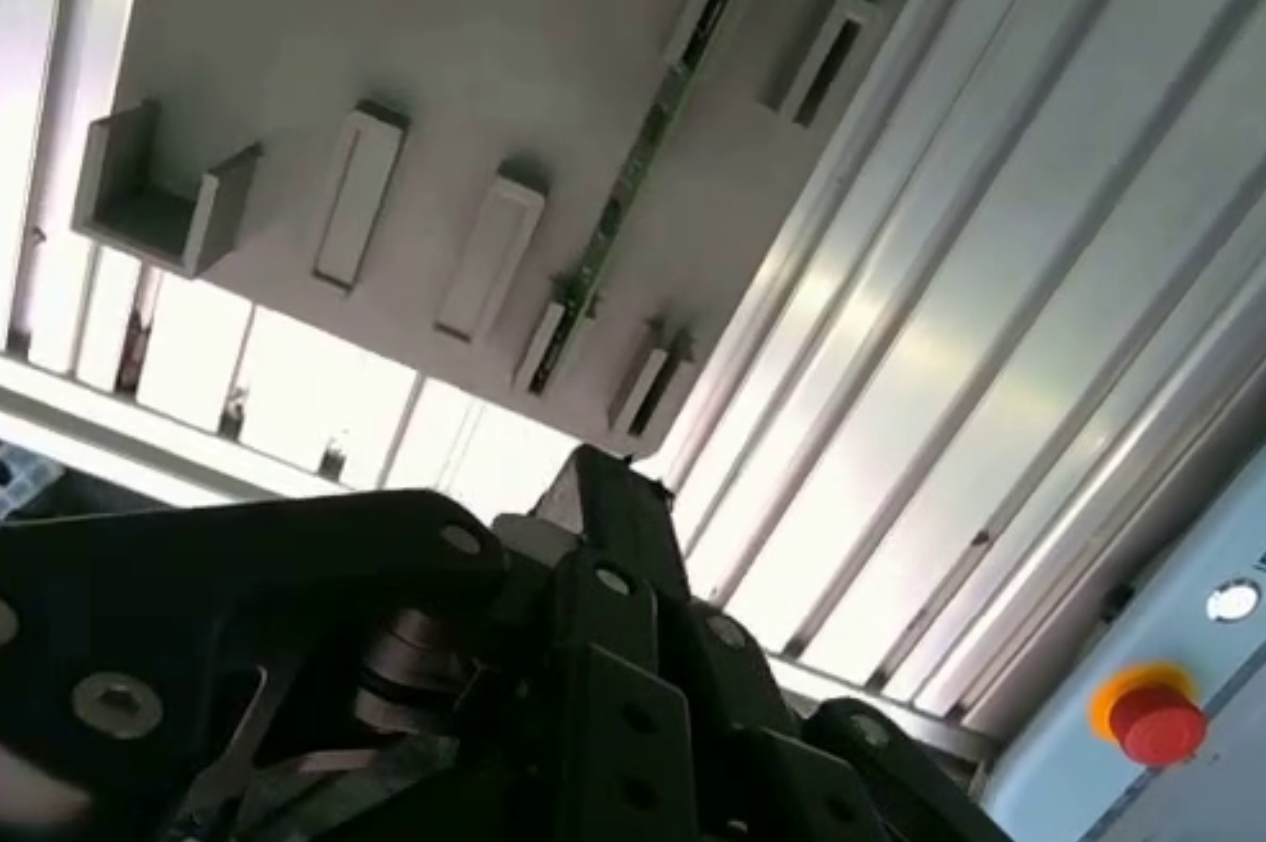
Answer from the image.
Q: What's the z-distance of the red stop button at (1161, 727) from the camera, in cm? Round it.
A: The depth is 36 cm.
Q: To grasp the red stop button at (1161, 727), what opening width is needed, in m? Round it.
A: Probably around 0.03 m.
